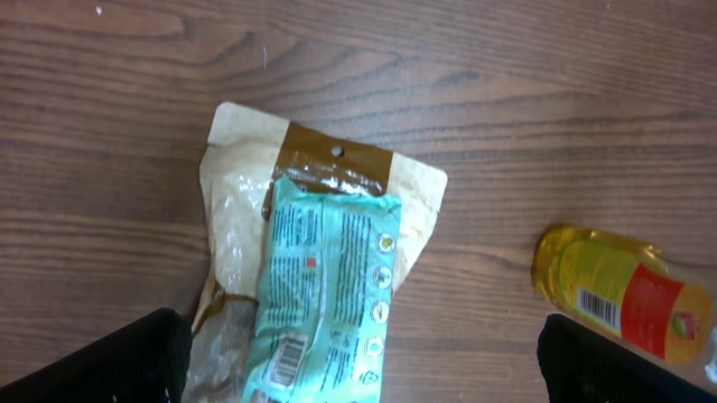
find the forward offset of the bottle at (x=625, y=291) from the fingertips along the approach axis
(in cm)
roughly 9.7 cm
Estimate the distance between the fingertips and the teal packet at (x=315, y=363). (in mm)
roughly 117 mm
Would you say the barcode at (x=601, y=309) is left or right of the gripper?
right
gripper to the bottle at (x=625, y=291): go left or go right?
right
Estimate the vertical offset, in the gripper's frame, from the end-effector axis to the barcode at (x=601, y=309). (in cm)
8.6 cm down
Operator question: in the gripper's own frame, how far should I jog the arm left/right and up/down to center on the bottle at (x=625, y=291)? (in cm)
15.7 cm right, then 6.8 cm down
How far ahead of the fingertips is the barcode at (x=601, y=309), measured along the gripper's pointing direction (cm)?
roughly 10.2 cm
